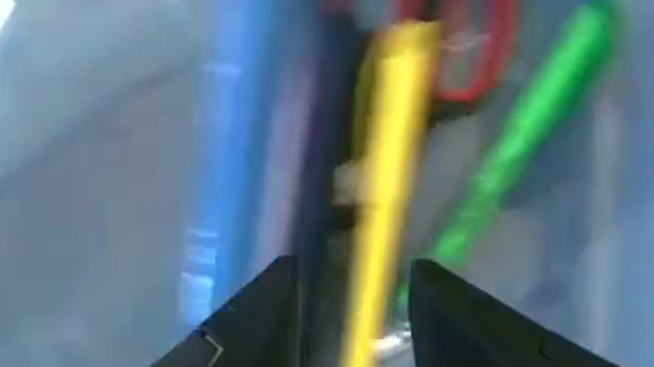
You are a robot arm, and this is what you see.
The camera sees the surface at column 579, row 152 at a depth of 22.0 centimetres.
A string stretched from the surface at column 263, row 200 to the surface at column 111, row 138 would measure 6.3 centimetres.
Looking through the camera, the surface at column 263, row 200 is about 20.9 centimetres away.
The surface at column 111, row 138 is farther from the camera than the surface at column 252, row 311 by 13.1 centimetres.
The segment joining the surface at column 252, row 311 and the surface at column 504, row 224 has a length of 15.6 centimetres.
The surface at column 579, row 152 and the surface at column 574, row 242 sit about 3.4 centimetres from each other.
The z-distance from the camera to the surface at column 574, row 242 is 21.7 centimetres.
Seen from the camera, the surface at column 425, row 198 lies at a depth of 21.5 centimetres.
